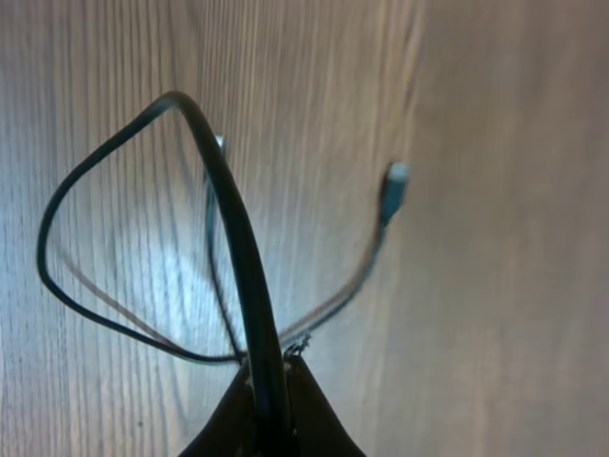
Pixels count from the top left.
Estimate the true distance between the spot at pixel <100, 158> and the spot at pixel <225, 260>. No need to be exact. 11 cm.
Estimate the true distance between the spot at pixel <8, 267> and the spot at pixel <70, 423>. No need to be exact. 12 cm.
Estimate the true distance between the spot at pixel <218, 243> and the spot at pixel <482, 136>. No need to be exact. 23 cm.
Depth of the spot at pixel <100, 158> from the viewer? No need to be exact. 26 cm.
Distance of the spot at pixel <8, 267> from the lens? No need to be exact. 25 cm.
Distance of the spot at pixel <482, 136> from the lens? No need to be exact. 35 cm.
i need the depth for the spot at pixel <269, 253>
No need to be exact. 30 cm.
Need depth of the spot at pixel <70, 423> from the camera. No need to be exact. 28 cm.
